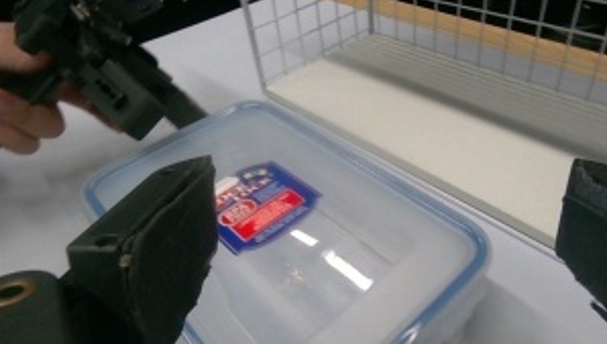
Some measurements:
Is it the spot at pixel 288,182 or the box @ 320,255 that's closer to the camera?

box @ 320,255

